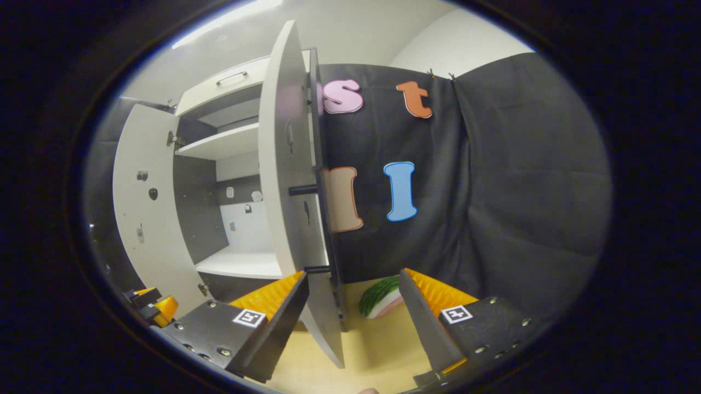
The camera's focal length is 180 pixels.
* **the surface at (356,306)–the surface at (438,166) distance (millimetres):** 824
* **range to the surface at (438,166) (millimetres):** 756
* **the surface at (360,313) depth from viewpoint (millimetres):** 590
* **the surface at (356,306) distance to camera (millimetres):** 642
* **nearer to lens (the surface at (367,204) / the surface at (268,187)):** surface at (268,187)
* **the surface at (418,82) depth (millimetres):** 690
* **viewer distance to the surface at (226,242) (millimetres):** 619
